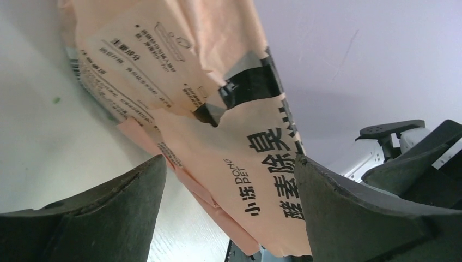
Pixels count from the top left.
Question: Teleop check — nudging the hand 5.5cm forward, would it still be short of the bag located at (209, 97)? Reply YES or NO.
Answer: NO

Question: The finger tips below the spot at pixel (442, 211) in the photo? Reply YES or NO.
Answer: NO.

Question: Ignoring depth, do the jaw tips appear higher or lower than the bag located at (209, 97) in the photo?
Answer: In the photo, the jaw tips appear lower than the bag located at (209, 97).

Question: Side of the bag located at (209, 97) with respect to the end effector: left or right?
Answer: The bag located at (209, 97) lies to the gripper's left.

